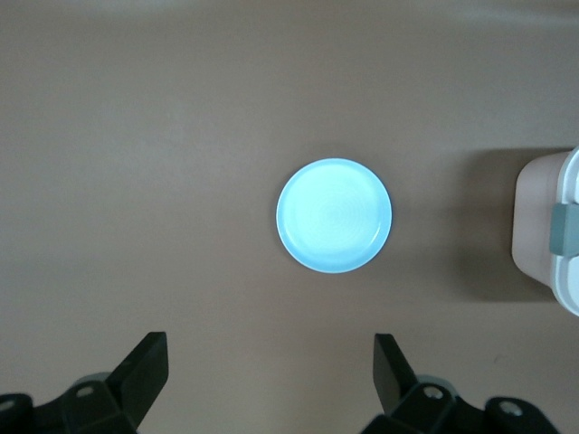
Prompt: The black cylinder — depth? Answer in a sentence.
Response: This photo doesn't show any black cylinder.

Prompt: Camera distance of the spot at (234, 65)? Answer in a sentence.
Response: In this image, the depth of the spot at (234, 65) is roughly 55.9 cm.

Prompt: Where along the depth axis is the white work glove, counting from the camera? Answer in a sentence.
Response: I can't spot any white work glove.

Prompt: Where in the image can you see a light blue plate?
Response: (334, 216)

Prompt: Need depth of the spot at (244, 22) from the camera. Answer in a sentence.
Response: From the lens, the spot at (244, 22) is about 55.1 cm away.

